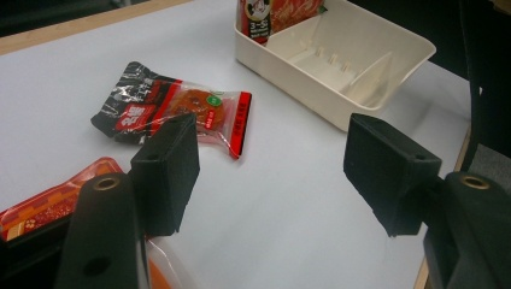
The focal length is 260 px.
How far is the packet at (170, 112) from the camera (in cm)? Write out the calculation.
True span ≈ 15.3 cm
Endpoints: (109, 96), (244, 133)
Span in pixels = √((244 - 109)² + (133 - 96)²) = 140 px
Distance = focal length · true span / span in pixels = 260 · 15.3 / 140 = 28.4 cm
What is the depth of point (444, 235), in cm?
6.7
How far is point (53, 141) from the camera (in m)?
0.254
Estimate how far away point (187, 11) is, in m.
0.467
